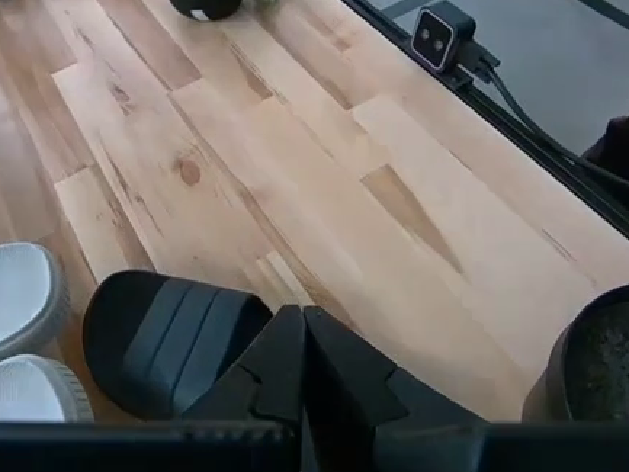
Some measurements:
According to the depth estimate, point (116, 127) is 44.3 centimetres from the camera.
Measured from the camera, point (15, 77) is 48.0 centimetres away.
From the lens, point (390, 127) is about 44.3 centimetres away.
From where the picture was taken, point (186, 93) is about 46.6 centimetres away.
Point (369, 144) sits 43.2 centimetres from the camera.
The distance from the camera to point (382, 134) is 43.8 centimetres.
